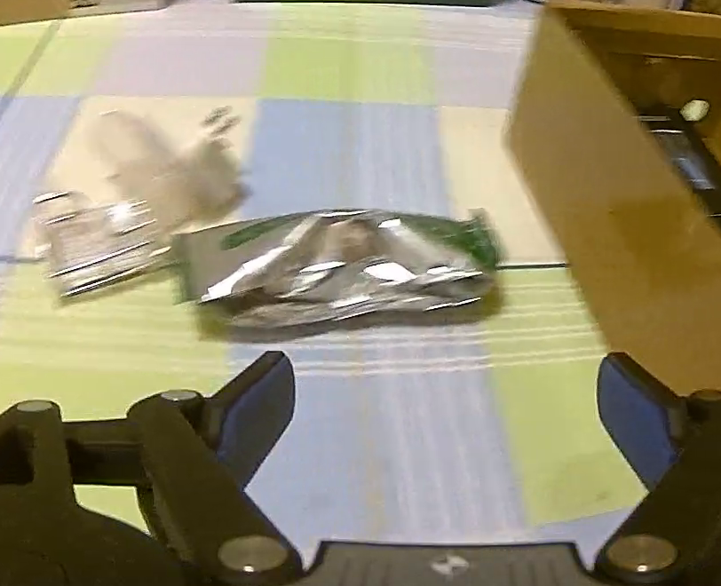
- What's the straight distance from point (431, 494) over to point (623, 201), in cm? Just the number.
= 18.7
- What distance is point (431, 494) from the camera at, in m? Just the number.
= 0.321
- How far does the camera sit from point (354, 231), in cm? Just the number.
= 37.5
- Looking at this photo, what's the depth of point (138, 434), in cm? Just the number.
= 9.4
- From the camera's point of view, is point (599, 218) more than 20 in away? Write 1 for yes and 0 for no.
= 0
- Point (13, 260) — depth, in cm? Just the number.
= 38.5
